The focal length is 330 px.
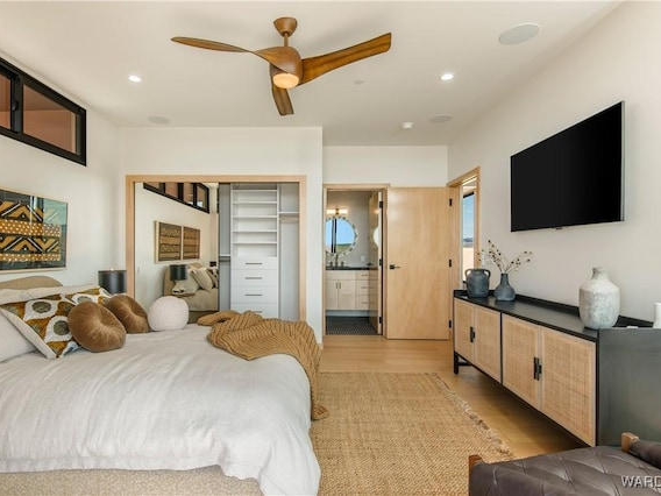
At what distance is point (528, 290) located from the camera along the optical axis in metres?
3.02

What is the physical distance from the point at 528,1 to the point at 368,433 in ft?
9.45

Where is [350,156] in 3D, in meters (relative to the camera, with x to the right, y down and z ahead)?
(0.29, -1.33, 4.88)

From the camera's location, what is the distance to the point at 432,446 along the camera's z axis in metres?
2.14

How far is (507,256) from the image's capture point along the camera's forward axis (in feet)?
11.1

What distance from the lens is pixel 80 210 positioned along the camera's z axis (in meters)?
3.32

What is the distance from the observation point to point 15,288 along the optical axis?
7.71ft

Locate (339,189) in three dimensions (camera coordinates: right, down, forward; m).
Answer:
(0.12, -0.86, 4.90)

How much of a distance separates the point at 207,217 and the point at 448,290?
178 inches

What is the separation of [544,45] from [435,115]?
1348 mm

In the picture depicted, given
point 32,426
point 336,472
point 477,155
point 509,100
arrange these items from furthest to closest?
1. point 477,155
2. point 509,100
3. point 336,472
4. point 32,426

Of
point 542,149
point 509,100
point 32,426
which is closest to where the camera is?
point 32,426

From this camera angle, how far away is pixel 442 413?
2574mm

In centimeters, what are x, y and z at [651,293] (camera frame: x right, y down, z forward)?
(175, 25, 191)

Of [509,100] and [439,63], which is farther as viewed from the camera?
[509,100]

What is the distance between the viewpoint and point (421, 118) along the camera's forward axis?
151 inches

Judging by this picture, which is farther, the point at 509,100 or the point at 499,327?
the point at 509,100

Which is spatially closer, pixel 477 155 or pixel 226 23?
pixel 226 23

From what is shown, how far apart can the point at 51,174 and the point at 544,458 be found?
3.99 metres

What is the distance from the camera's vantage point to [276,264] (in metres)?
4.62

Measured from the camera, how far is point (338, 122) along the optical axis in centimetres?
393

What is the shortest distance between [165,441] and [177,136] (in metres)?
3.73

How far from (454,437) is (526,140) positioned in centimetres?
251
